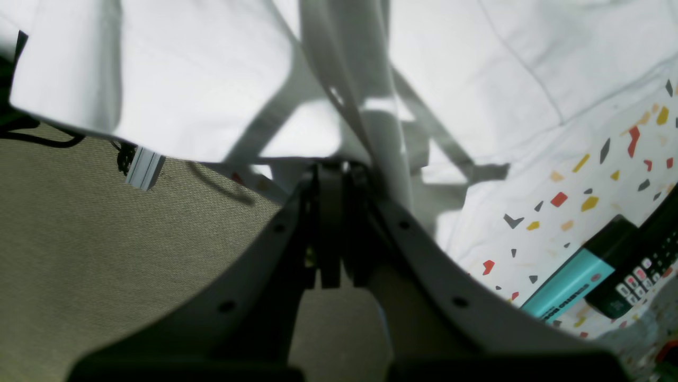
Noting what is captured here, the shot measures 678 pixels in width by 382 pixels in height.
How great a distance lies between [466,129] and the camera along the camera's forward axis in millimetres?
150

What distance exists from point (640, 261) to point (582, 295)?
0.129 ft

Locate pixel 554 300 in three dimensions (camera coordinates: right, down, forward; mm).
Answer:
(143, 72, 190)

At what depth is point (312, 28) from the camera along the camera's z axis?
0.110 metres

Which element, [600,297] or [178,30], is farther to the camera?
[600,297]

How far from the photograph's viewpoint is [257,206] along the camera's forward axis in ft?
3.222

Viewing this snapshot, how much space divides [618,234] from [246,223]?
960 mm

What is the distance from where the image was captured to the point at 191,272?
1049 millimetres

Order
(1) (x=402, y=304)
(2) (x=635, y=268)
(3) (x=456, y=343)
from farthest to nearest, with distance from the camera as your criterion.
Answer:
(2) (x=635, y=268), (1) (x=402, y=304), (3) (x=456, y=343)

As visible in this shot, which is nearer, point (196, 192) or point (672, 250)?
point (672, 250)

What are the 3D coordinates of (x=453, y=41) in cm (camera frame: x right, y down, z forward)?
(5.4, -7.1, 13.7)

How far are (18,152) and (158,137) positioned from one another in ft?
3.433

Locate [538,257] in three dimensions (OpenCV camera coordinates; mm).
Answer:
(132, 43, 190)

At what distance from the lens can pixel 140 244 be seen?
0.973 metres

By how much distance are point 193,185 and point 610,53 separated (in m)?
0.979

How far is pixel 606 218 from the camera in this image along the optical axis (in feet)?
0.598

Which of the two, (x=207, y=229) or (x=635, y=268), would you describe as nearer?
(x=635, y=268)

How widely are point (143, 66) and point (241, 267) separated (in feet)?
0.339

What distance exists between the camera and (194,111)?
0.127 m

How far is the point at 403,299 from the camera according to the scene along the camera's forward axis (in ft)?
0.232

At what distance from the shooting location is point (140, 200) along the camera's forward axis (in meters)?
0.911

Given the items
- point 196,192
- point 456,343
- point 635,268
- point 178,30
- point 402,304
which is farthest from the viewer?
point 196,192
